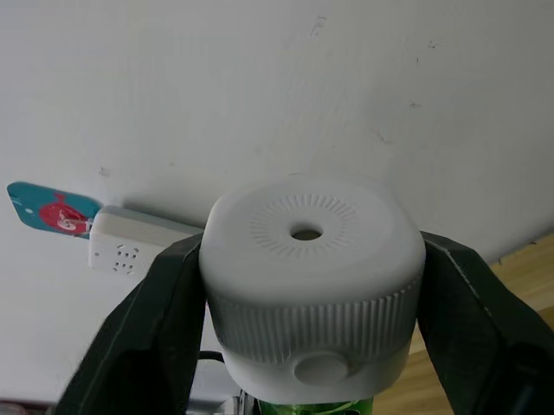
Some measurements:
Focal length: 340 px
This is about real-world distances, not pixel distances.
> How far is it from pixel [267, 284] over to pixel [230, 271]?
Straight line: 9 millimetres.
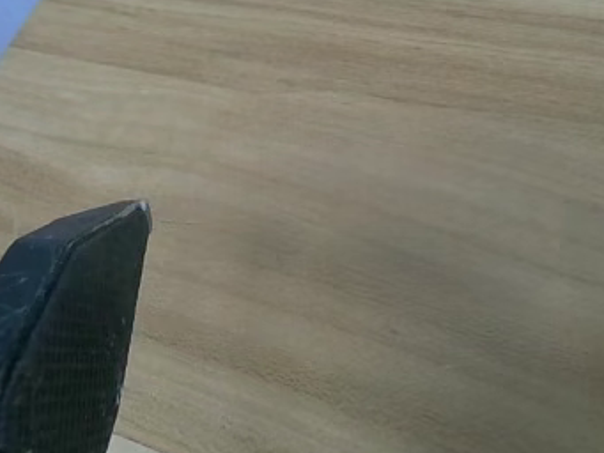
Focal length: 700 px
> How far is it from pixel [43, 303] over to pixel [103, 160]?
Straight line: 132 millimetres.
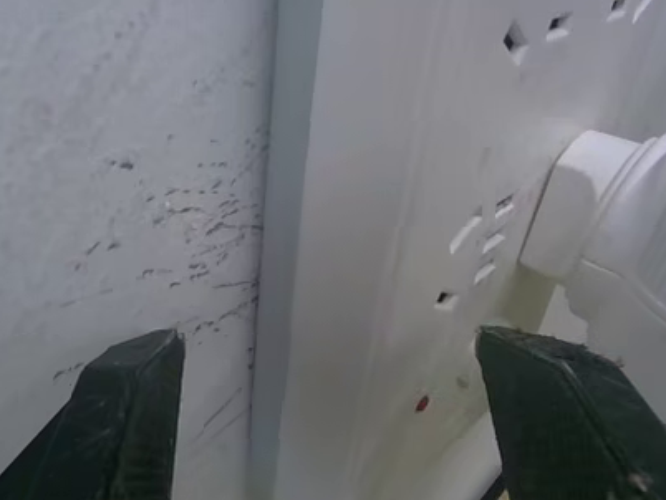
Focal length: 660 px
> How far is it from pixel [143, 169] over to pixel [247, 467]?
Straight line: 80 millimetres.
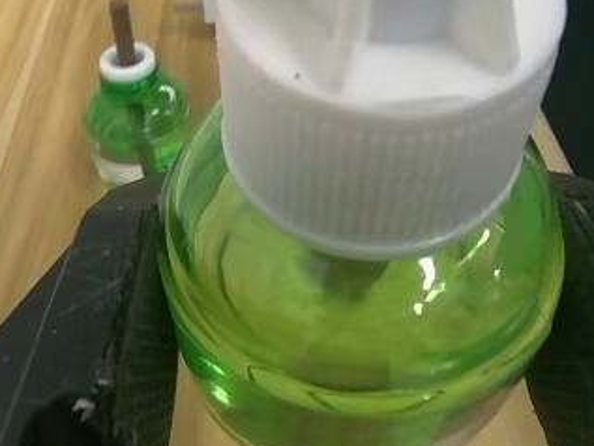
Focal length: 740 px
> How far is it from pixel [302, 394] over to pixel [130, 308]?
Straight line: 17 millimetres.
